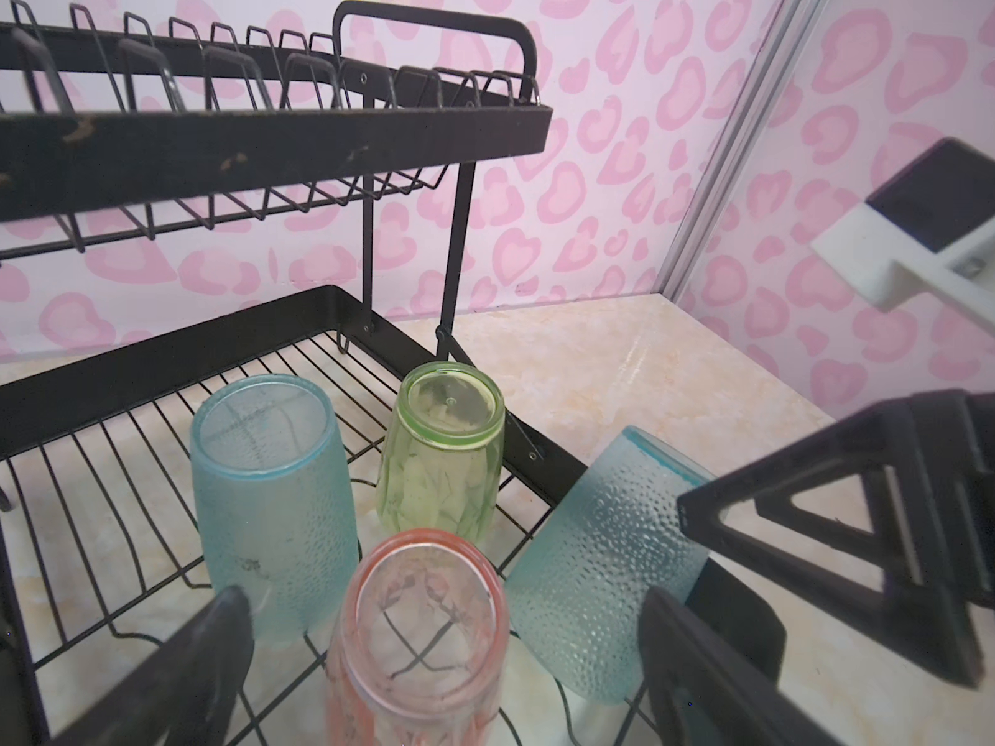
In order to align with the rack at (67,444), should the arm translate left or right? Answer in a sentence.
To reach the rack at (67,444), the hand has to go left.

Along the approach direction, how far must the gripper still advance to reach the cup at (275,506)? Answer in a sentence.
Moving straight along its axis, the tool tip reaches the level of the cup at (275,506) after 6.4 centimeters.

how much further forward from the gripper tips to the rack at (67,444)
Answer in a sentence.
The along-axis distance from the fingertips to the rack at (67,444) works out to 18.7 centimeters.

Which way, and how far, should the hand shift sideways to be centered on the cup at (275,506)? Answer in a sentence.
To be in line with the cup at (275,506), the fingertips should slide 6.6 centimeters left.

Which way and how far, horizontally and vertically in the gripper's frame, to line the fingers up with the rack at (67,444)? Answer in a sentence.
It's 27.2 centimeters left and 9.3 centimeters down in the gripper's frame.

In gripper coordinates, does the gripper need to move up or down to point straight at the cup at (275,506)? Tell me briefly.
Move down.

